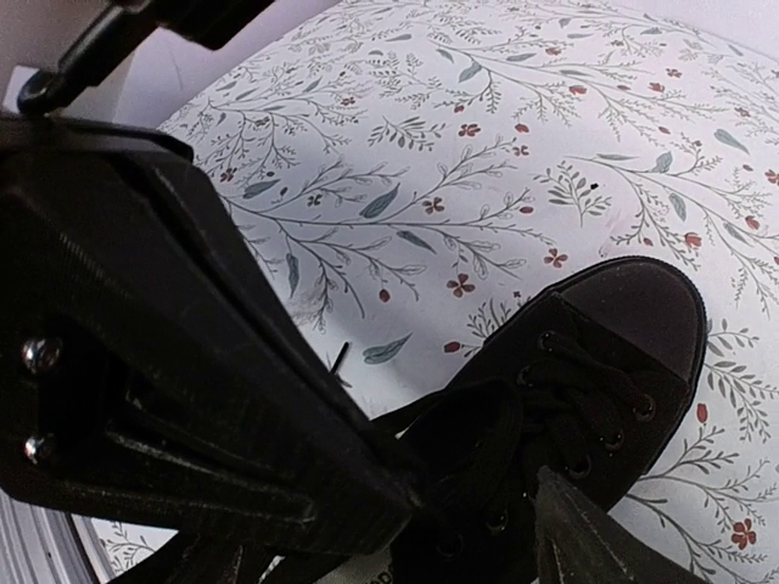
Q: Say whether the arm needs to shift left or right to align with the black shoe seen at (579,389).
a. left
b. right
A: b
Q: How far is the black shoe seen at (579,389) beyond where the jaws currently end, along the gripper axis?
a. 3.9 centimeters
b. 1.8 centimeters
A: a
